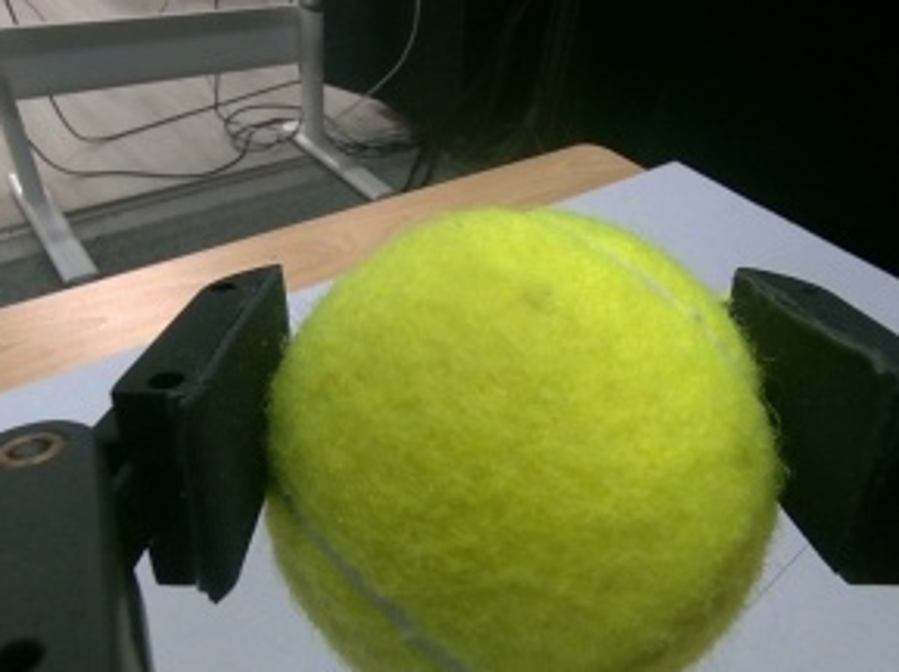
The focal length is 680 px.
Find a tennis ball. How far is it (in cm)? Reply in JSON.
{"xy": [521, 443], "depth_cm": 7.6}
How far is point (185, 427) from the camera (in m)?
0.07
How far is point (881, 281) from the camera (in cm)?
53.1
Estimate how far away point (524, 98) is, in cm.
176.7
